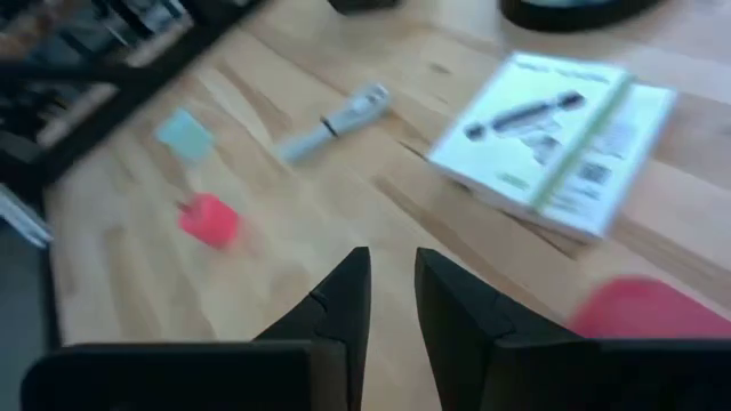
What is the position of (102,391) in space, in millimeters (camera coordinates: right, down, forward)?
(-24, 17, 34)

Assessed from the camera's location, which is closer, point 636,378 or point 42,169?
point 636,378

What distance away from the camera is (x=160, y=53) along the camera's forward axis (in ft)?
1.906

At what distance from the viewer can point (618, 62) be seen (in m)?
0.282

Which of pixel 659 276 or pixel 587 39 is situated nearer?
pixel 659 276

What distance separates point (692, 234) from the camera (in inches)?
8.21

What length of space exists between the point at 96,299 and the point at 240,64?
331 millimetres

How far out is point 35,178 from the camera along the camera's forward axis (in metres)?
0.520

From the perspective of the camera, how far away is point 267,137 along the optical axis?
40.0cm

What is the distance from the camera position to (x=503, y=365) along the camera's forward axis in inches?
2.28

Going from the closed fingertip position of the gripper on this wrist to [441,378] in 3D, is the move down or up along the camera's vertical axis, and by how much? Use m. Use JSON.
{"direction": "down", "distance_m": 0.023}

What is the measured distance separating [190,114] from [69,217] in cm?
20.4

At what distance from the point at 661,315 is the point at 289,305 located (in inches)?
8.91

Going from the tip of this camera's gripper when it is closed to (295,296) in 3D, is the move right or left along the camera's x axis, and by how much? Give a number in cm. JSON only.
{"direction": "left", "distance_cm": 6.3}

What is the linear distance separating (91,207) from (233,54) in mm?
275

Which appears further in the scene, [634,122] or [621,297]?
[634,122]

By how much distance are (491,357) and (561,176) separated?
0.662ft

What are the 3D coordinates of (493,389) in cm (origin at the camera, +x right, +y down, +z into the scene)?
(2.2, 3.1, 6.1)

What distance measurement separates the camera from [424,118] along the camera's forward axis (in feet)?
1.079

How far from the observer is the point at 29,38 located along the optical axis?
1180mm

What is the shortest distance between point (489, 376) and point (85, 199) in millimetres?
572

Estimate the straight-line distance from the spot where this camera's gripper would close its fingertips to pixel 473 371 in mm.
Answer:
44

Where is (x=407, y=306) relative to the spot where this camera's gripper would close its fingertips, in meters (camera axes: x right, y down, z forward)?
(0.019, 0.051, 0.141)

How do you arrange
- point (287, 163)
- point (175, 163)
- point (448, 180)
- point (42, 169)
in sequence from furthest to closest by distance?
point (42, 169) > point (175, 163) > point (287, 163) > point (448, 180)

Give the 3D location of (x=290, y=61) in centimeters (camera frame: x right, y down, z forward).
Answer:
(-9.0, -17.6, 45.9)

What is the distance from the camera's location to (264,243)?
32.7 centimetres

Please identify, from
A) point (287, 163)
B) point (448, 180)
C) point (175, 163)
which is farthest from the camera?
point (175, 163)
